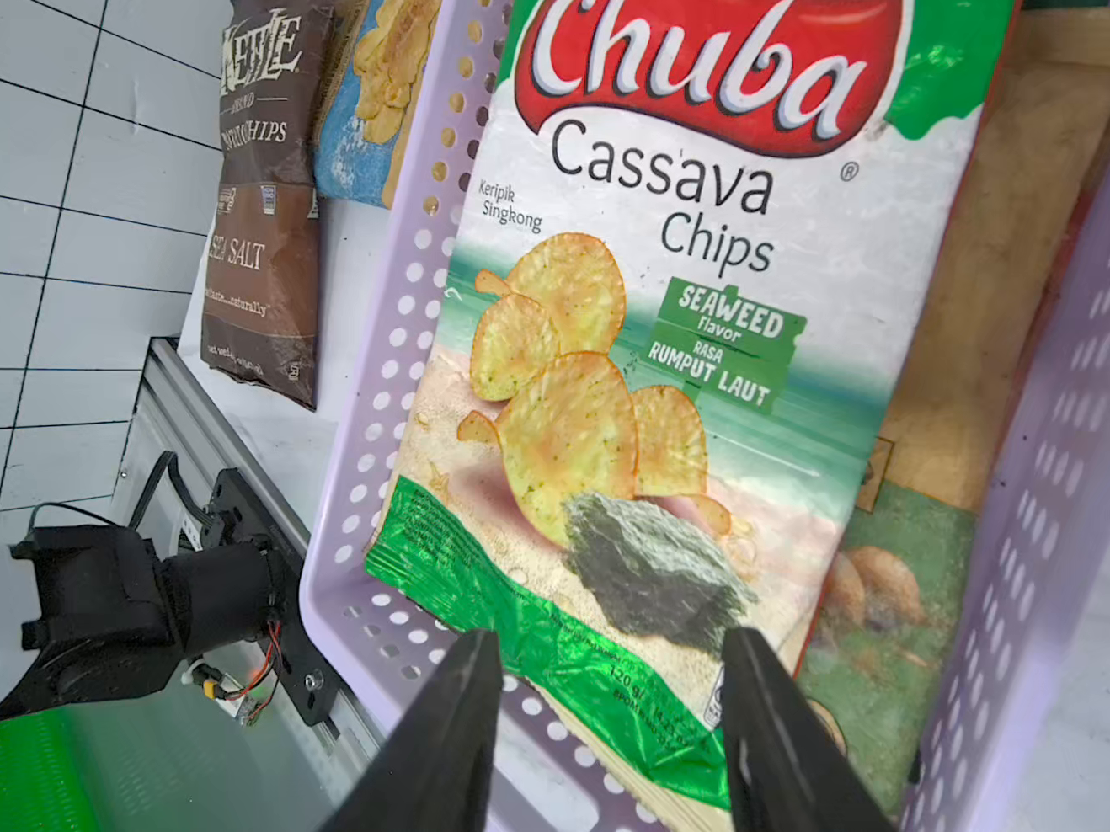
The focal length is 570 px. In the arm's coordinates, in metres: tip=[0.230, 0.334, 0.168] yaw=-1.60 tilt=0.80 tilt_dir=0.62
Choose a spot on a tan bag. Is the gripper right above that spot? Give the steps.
Tan bag: pixel (1048, 226)
Where the gripper would land: (767, 560)
Offset right in the image ≈ 0.076 m
Offset up in the image ≈ 0.092 m
Image right, in the arm's axes = (cos(yaw), sin(yaw)) = (cos(-1.60), sin(-1.60)) = (-0.029, -1.000)
Image up, in the arm's axes = (-sin(yaw), cos(yaw)) = (1.000, -0.029)
Move = offset right × image right + offset up × image up = 0.076 × (-0.029, -1.000) + 0.092 × (1.000, -0.029) = (0.090, -0.079) m
Goal = tip + move = (0.230, 0.334) + (0.090, -0.079) = (0.320, 0.255) m
Length of the move = √(0.090² + (-0.079)²) = 0.120 m
Lined up (within 0.02 m)? 0.120 ≥ 0.02, so no
